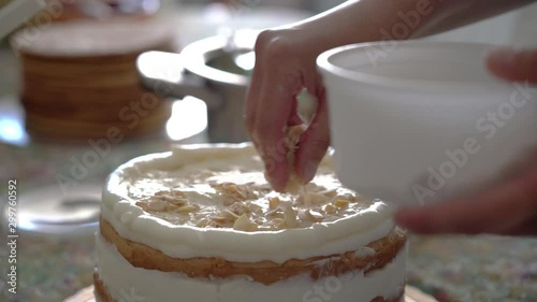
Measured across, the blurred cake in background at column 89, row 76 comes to 0.22 m.
